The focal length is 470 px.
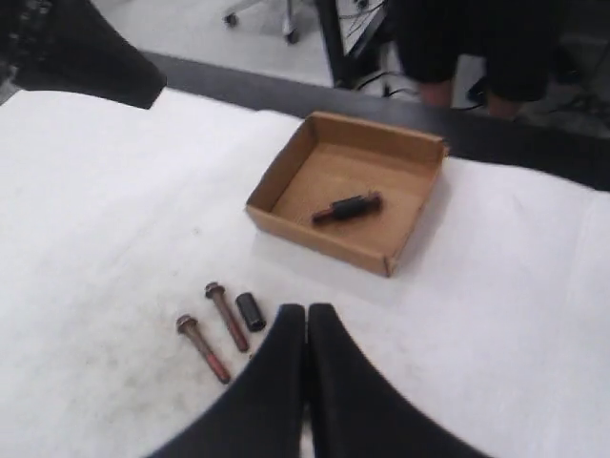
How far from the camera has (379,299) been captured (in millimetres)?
421

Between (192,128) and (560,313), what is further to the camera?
(192,128)

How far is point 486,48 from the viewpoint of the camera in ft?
3.189

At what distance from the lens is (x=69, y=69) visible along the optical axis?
0.234 metres

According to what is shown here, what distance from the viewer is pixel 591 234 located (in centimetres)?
42.2

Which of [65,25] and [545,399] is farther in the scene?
[545,399]

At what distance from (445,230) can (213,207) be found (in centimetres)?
24.9

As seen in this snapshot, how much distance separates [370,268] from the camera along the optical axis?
1.419 ft

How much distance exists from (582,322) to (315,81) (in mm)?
1489

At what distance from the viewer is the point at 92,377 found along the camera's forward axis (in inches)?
16.83

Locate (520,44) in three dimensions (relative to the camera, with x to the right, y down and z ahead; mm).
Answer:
(416, -314, 911)

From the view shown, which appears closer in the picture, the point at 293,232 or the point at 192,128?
the point at 293,232

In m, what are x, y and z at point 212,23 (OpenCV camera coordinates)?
(-0.423, -0.834, 2.136)

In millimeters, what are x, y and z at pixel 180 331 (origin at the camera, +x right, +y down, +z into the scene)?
(-114, 114, 429)

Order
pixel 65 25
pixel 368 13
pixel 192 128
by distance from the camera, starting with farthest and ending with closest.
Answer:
pixel 368 13
pixel 192 128
pixel 65 25

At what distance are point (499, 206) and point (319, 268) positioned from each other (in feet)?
0.608

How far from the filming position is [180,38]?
2.108 metres

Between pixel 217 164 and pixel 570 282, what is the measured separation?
387 millimetres

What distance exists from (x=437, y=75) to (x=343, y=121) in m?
0.646

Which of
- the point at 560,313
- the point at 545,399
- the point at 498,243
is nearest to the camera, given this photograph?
the point at 545,399

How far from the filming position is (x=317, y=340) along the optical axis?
95mm

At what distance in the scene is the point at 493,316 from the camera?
0.393m

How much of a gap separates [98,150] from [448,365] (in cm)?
50.3
